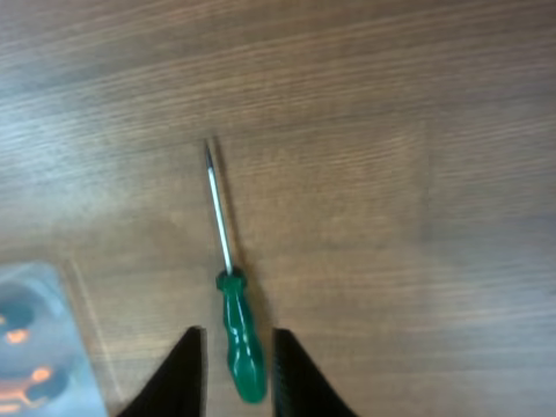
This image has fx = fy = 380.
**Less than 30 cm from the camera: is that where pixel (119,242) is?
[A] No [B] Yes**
B

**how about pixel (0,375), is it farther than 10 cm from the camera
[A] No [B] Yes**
B

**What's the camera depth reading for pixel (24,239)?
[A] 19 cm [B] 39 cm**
A

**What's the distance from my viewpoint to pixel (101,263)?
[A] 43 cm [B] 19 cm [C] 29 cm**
B

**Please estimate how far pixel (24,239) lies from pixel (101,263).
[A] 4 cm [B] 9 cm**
A

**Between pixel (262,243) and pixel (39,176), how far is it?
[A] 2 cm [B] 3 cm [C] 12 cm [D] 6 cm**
C

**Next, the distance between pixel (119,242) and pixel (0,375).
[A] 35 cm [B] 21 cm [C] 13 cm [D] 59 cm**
C

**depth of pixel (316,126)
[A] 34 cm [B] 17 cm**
B

